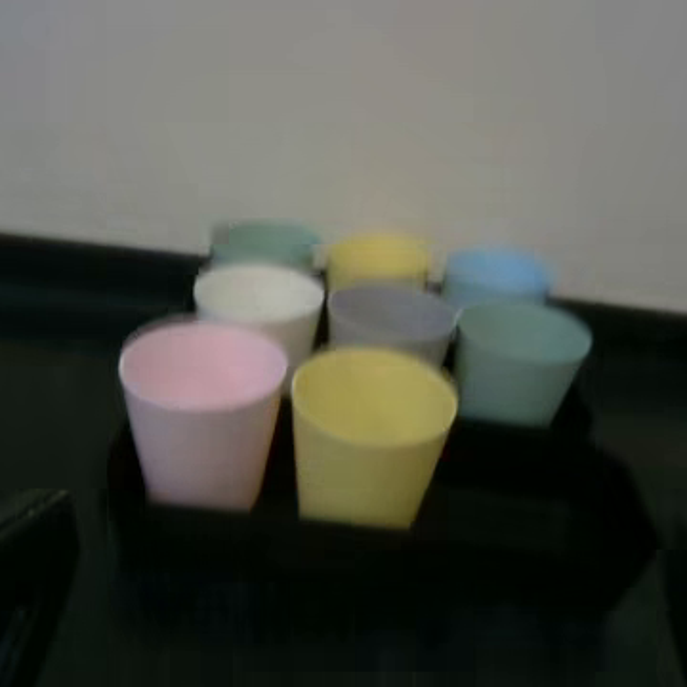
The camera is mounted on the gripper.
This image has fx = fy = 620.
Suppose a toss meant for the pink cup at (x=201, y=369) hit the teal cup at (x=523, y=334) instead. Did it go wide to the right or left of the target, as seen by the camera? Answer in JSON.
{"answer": "right"}
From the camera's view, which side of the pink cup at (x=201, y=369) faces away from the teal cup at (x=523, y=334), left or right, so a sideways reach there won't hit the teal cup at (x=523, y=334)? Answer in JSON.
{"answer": "left"}
